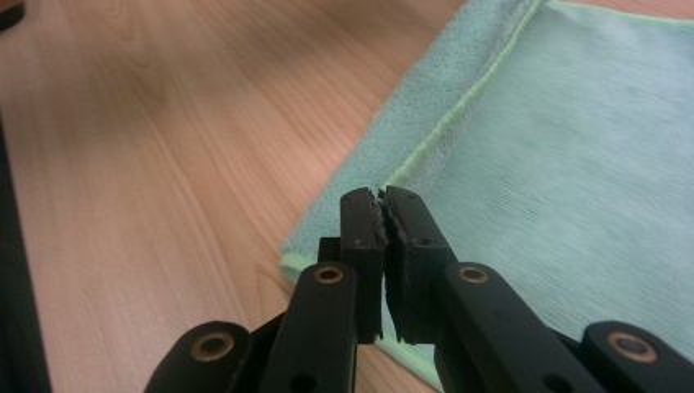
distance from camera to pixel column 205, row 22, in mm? About 271 millimetres
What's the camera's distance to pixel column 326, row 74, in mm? About 229 millimetres
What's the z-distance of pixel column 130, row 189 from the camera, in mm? About 201 millimetres
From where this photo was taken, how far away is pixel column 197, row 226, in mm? About 185 millimetres
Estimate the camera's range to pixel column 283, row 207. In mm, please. About 185 millimetres
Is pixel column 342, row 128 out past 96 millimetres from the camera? Yes
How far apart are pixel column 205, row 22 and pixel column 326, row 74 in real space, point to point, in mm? About 118 millimetres
